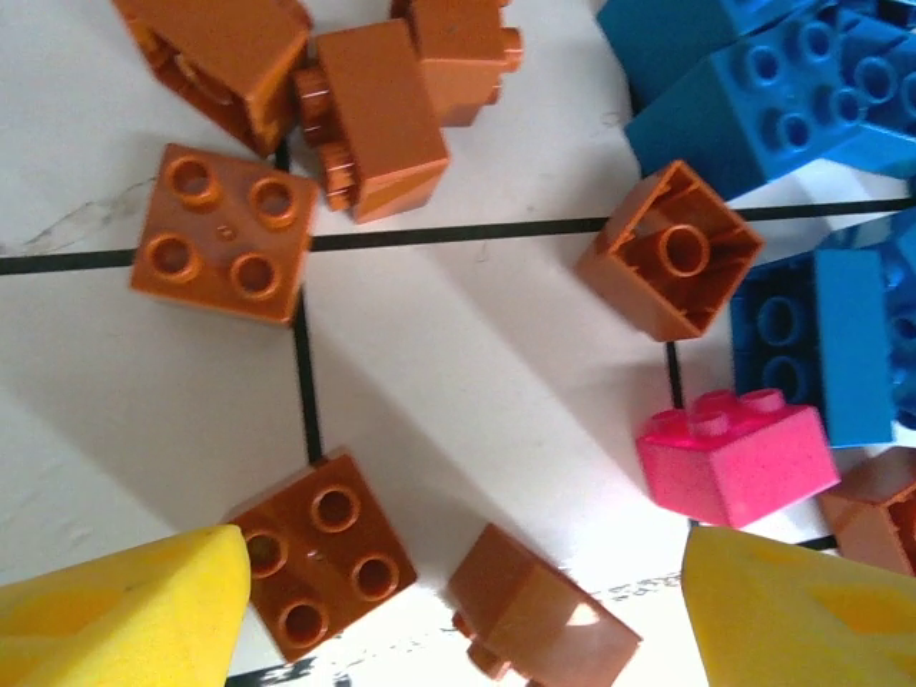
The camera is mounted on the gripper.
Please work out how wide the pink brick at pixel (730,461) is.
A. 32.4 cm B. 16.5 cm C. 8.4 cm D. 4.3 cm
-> D.
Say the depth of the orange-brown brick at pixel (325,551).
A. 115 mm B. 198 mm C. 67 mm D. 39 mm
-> A.
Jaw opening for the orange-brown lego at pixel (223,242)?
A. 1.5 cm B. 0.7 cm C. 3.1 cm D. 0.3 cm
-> C.
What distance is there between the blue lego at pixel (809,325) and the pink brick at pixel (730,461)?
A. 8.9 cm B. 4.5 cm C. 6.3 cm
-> B.
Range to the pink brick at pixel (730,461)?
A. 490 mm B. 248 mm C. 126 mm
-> C.
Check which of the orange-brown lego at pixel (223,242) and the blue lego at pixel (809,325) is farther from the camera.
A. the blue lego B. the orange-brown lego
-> A.
